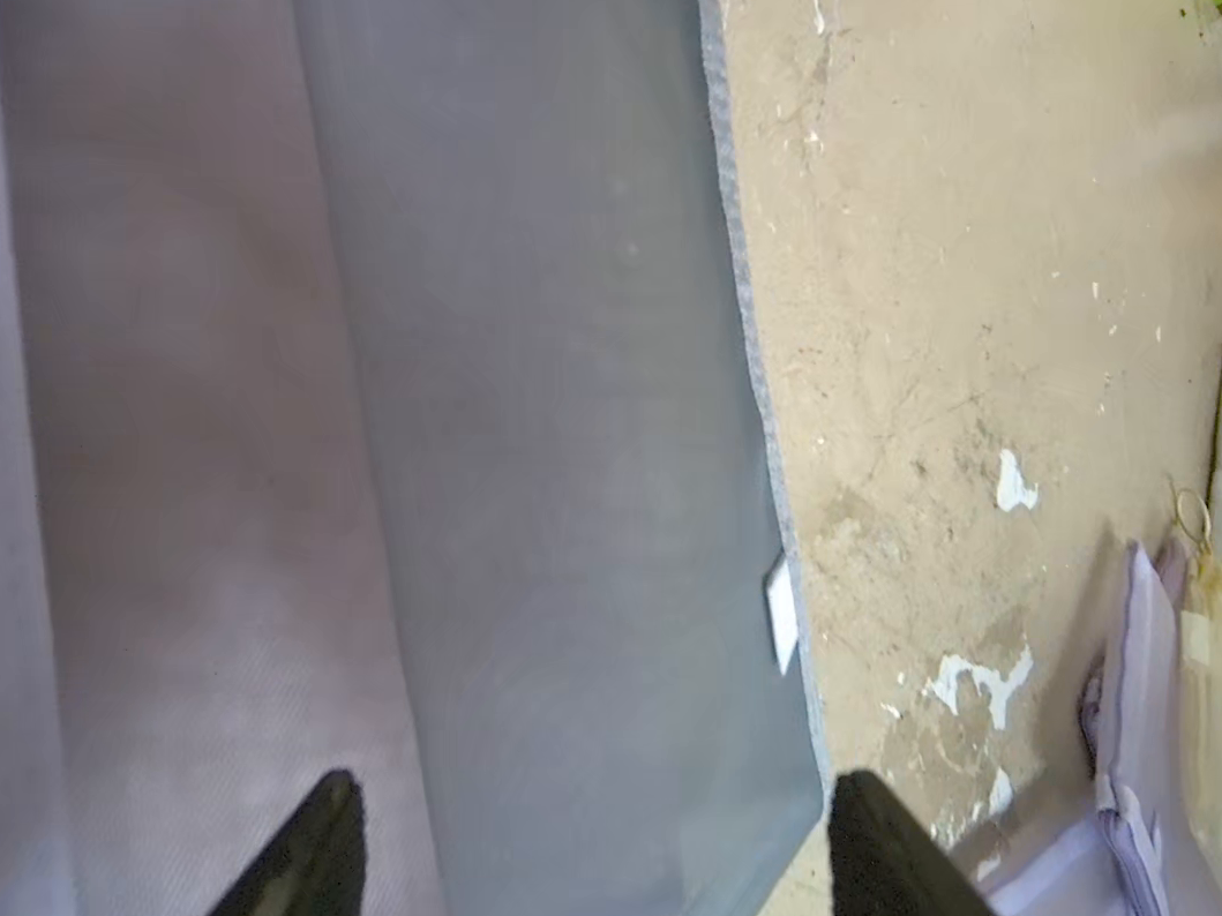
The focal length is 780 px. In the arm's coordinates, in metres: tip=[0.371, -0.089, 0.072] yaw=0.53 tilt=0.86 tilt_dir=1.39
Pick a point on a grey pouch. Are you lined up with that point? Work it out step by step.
Grey pouch: pixel (554, 295)
Spot straight below the gripper: (411, 716)
Error right in the image ≈ 0.027 m
Error up in the image ≈ 0.076 m
Image right, in the arm's axes = (cos(yaw), sin(yaw)) = (cos(0.53), sin(0.53)) = (0.863, 0.506)
Image up, in the arm's axes = (-sin(yaw), cos(yaw)) = (-0.506, 0.863)
Move = error right × image right + error up × image up = 0.027 × (0.863, 0.506) + 0.076 × (-0.506, 0.863) = (-0.015, 0.079) m
New position = tip + move = (0.371, -0.089) + (-0.015, 0.079) = (0.356, -0.010) m
Distance to move = √((-0.015)² + 0.079²) = 0.080 m
Lined up (within 0.02 m)? 0.080 ≥ 0.02, so no
